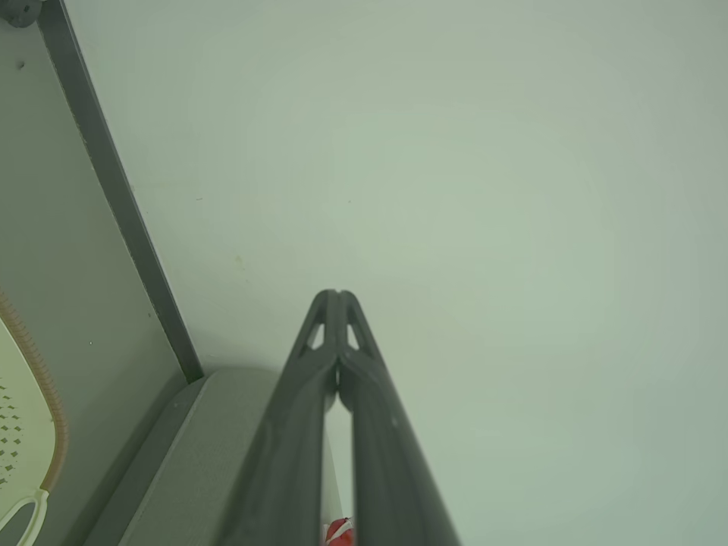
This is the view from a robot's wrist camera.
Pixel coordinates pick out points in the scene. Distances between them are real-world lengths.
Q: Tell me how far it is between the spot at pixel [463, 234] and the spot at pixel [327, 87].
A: Just about 31.8 centimeters.
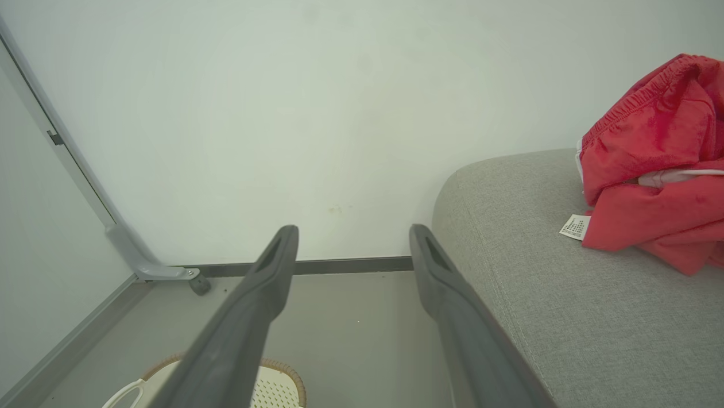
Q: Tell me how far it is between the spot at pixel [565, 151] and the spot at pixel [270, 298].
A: Just about 56.9 centimeters.
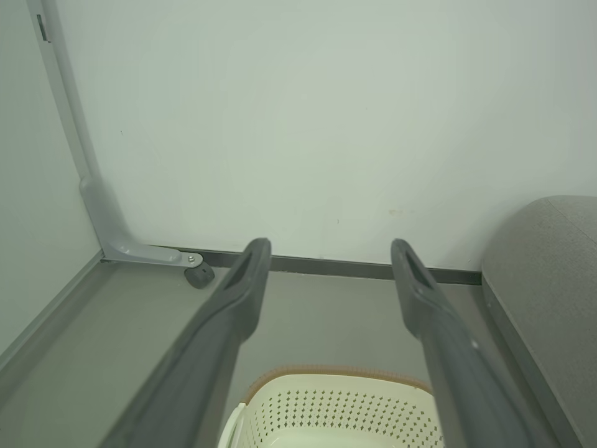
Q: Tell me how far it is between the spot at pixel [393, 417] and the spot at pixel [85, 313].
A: Just about 65.4 centimeters.
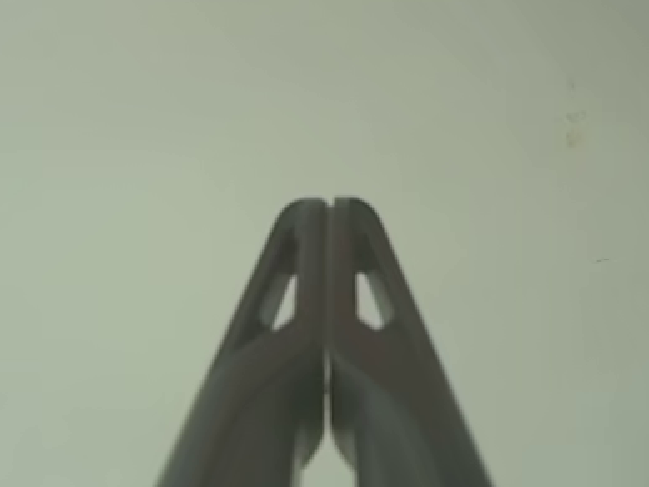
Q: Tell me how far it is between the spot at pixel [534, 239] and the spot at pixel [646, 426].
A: Just about 28.0 centimeters.
